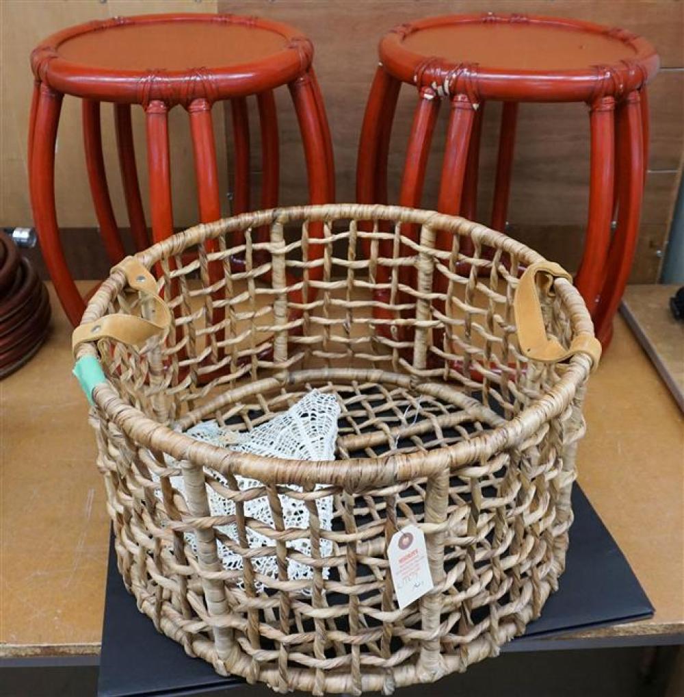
Tell me: the round red seat top at column 172, row 55 or the green tape on basket, which is nearer the camera? the green tape on basket
Say how much deeper the point at column 550, row 181 sits than the paper auction tag at column 409, row 565. 0.82 metres
How far back from the lens is the point at column 537, row 194? 1.96 metres
At what distance from the camera does the point at column 91, row 118 appear? 1.74 metres
Check whether the distance from the camera to the basket rim exceeds 2 metres. no
Give the depth of the point at column 515, row 72 relative to the camera. 1.45 metres
